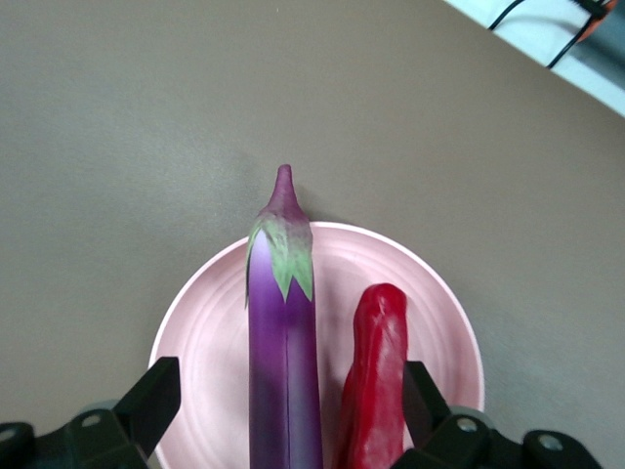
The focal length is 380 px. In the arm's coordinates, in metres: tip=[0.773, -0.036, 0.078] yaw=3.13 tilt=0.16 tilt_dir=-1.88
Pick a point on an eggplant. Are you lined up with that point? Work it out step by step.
Eggplant: at (283, 352)
Where the gripper would land: (292, 368)
Gap right in the picture ≈ -0.004 m
Gap up in the picture ≈ 0.009 m
Picture right, in the arm's axes = (cos(yaw), sin(yaw)) = (cos(3.13), sin(3.13)) = (-1.000, 0.012)
Picture up, in the arm's axes = (-sin(yaw), cos(yaw)) = (-0.012, -1.000)
Move = gap right * picture right + gap up * picture up = -0.004 * (-1.000, 0.012) + 0.009 * (-0.012, -1.000) = (0.004, -0.009) m
Goal = tip + move = (0.773, -0.036) + (0.004, -0.009) = (0.777, -0.045) m
Distance to move = sqrt(0.004^2 + (-0.009)^2) = 0.010 m
Lined up (within 0.02 m)? 0.010 < 0.02, so yes
